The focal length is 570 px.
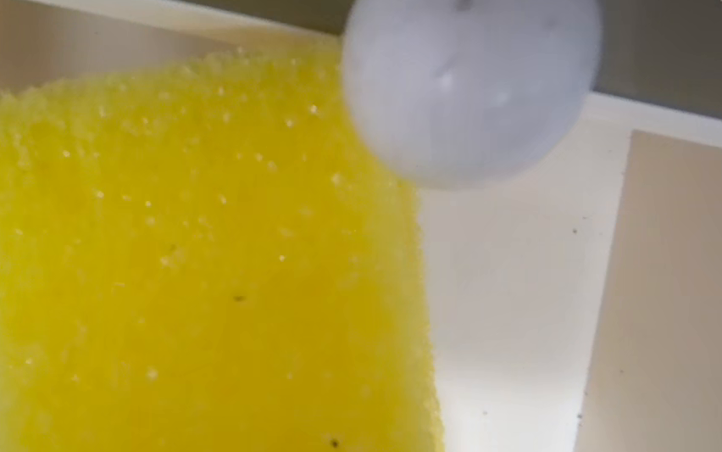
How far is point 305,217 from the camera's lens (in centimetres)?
8.0

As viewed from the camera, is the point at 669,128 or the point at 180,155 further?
the point at 669,128

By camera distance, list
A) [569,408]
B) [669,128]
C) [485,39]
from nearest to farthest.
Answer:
[485,39] < [669,128] < [569,408]

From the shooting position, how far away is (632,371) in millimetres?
172

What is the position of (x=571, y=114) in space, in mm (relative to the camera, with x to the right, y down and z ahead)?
(22, -11, 68)

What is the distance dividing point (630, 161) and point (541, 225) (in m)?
0.032

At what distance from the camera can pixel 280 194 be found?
79 mm

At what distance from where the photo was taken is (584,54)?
6.6 centimetres

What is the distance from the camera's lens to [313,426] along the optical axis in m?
0.079

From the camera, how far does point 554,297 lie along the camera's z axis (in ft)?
0.611

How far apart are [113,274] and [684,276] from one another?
0.145 m

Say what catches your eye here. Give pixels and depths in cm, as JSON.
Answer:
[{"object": "yellow sponge", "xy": [201, 352], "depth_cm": 7.6}]

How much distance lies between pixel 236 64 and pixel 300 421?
47 millimetres

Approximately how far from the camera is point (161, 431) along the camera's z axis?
0.244 feet

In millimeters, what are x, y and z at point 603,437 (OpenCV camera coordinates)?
(68, 58, 176)

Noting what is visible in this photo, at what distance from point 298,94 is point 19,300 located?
0.154 feet

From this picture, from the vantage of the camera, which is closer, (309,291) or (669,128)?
(309,291)

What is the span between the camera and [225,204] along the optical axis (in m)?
0.078
